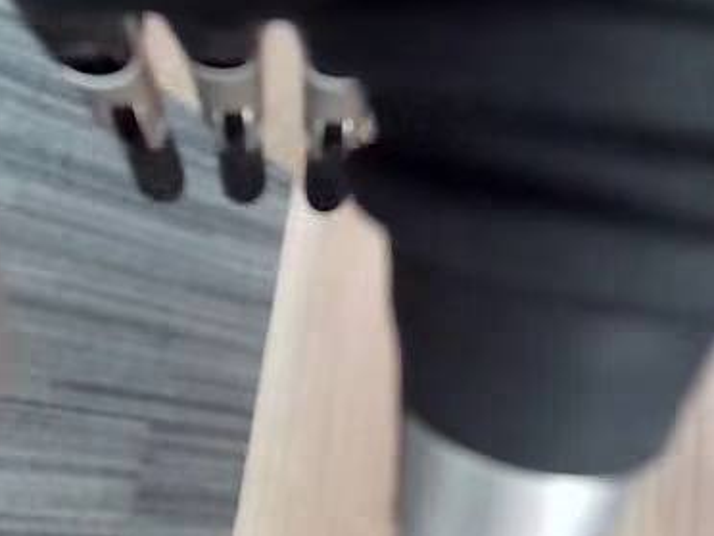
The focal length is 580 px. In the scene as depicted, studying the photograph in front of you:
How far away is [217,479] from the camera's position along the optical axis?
1.981 ft

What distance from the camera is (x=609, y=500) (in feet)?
0.225

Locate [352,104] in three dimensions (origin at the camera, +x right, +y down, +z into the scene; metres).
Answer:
(-0.001, -0.038, 0.138)

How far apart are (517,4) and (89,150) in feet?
2.064

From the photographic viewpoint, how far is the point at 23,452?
510mm

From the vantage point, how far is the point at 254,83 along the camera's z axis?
15.2cm

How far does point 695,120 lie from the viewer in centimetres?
4.2

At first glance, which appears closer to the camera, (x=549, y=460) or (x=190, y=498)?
(x=549, y=460)

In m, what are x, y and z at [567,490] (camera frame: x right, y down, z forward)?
(0.024, 0.025, 0.066)

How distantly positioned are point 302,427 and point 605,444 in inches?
22.15

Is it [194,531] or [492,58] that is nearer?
[492,58]

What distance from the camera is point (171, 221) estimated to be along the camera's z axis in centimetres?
62.9

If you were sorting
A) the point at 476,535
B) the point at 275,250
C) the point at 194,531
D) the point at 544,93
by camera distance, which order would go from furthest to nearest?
the point at 275,250, the point at 194,531, the point at 476,535, the point at 544,93

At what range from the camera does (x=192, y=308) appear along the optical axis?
624 millimetres

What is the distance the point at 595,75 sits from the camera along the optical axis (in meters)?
0.044

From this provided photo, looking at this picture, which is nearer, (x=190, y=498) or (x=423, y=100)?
(x=423, y=100)

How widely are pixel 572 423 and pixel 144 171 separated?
13.6 centimetres

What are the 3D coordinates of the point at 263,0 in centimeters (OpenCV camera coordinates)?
(-1.0, -2.9, 6.5)

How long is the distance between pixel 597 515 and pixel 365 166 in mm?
49

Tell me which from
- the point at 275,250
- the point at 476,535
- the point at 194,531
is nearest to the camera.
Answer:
the point at 476,535

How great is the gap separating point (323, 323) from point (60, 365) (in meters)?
0.269

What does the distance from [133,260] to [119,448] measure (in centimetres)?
19.3

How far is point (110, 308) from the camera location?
0.577 m
